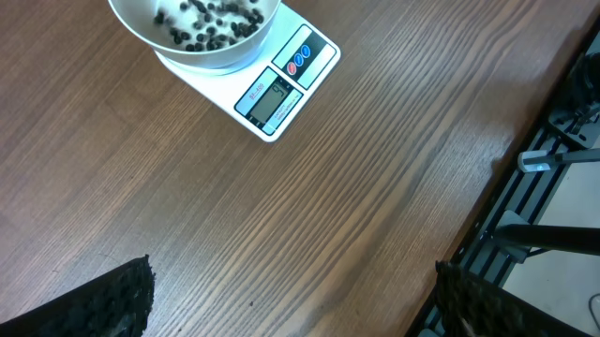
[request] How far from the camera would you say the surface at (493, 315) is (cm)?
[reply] Approximately 7.1 cm.
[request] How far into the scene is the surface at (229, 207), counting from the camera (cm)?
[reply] Close to 35.7 cm.
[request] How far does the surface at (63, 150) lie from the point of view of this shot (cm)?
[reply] Its depth is about 34.9 cm.
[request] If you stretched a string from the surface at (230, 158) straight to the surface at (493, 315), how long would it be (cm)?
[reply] I get 32.5 cm.
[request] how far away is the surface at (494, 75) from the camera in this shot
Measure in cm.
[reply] Estimated at 41.7 cm.
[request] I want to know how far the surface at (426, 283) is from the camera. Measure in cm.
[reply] Close to 36.8 cm.
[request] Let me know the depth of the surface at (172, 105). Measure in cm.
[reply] Roughly 36.8 cm from the viewpoint.
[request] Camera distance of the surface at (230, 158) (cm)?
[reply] 36.5 cm from the camera.
